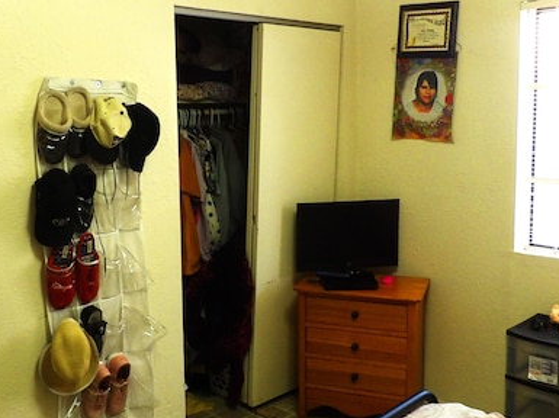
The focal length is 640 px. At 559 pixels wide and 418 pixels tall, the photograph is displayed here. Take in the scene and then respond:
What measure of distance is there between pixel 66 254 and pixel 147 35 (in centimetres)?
98

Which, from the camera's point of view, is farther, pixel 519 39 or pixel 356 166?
pixel 356 166

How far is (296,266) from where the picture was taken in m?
3.39

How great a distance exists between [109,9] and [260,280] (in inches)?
63.5

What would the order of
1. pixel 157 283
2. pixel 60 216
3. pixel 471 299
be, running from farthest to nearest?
pixel 471 299
pixel 157 283
pixel 60 216

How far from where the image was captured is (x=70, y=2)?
2.40m

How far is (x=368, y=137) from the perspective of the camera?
3688mm

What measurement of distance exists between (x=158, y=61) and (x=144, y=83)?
4.8 inches

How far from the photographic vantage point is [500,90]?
3.14 metres

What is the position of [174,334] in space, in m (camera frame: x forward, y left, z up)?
(2.91, 0.48, -0.57)

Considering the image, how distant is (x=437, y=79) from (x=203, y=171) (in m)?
1.32

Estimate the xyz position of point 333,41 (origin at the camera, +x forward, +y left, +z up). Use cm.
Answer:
(361, -30, 95)

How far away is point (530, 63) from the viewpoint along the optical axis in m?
3.10

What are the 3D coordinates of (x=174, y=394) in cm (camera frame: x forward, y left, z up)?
(294, 48, -85)

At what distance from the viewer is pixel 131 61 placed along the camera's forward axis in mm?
2628

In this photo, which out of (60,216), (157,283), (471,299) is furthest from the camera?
(471,299)

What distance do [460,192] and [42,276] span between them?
2.07 meters

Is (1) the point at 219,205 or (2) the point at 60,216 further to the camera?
(1) the point at 219,205

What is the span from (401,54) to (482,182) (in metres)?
0.82

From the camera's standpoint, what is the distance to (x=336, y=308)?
3298 mm

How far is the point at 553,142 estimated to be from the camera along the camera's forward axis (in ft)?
10.1

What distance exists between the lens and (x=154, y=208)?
9.10ft

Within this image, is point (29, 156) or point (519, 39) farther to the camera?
point (519, 39)
